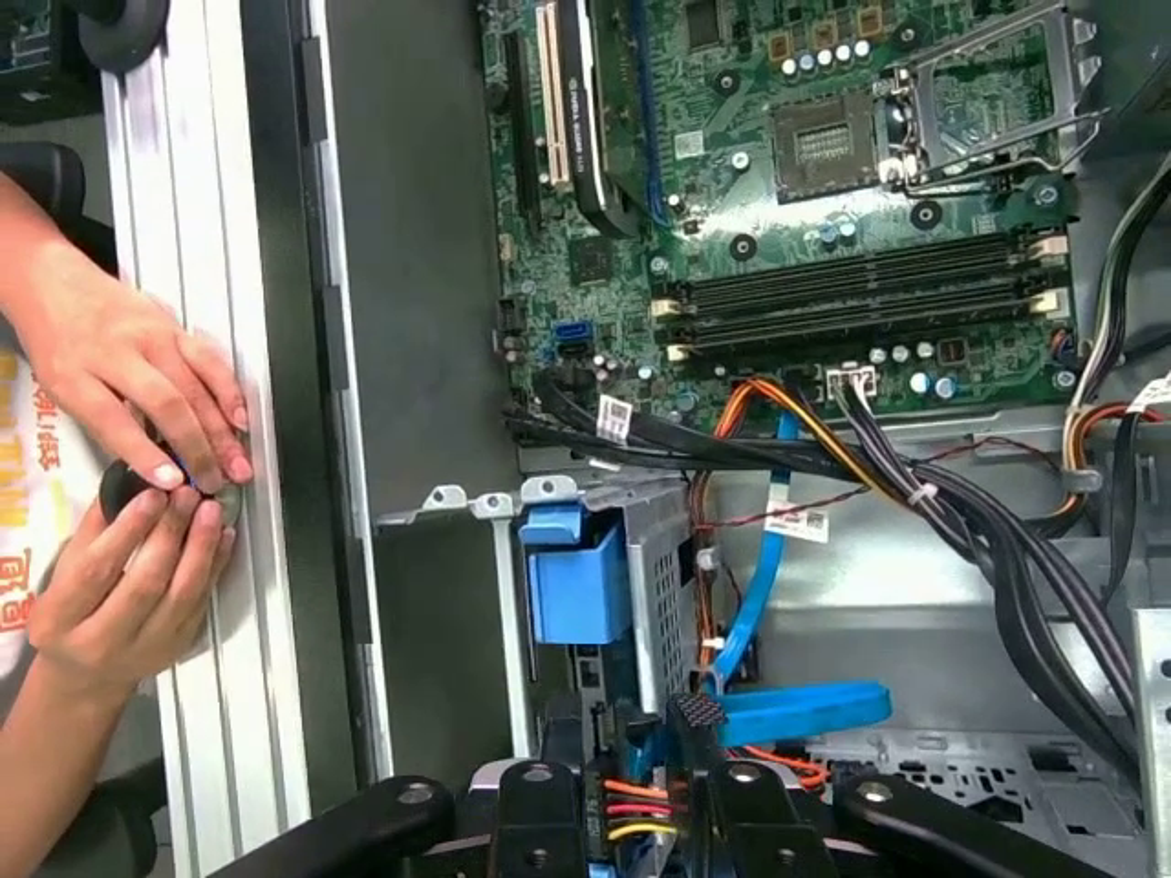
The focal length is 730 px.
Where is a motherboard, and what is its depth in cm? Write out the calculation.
Location: (734, 200)
Edges: (498, 214), (1074, 214)
Span in the image = 1074 - 498 = 576 px
Actual span ~ 25.0 cm
Distance from the camera = focal length * actual span / span in the image = 730 * 25.0 / 576 = 31.7 cm
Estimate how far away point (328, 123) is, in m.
0.218
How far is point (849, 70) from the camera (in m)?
0.304
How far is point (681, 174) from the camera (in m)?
0.332
